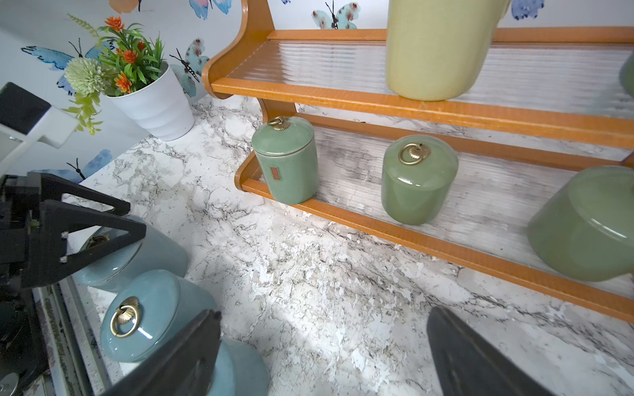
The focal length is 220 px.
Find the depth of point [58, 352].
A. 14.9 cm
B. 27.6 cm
B

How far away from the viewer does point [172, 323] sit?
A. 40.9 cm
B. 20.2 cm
B

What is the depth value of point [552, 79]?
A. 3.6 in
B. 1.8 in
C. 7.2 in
C

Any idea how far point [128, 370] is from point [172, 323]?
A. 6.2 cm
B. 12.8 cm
B

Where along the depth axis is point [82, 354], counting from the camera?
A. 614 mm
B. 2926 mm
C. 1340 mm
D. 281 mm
D

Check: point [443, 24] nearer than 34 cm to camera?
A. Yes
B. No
A

